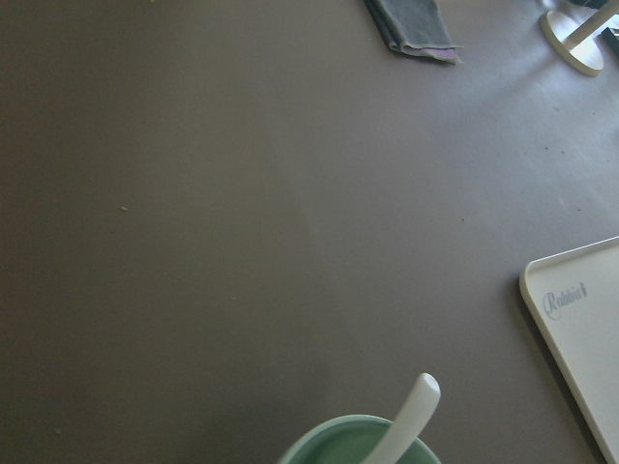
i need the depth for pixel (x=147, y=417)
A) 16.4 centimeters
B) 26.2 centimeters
B)
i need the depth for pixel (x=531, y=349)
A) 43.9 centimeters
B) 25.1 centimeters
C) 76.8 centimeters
A)
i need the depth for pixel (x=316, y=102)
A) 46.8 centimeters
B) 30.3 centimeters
A)
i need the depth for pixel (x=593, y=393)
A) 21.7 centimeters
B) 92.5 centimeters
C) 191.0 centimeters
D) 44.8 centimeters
D)
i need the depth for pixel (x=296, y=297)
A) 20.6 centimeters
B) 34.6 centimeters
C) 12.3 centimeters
B)
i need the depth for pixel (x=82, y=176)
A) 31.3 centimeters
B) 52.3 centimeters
A)
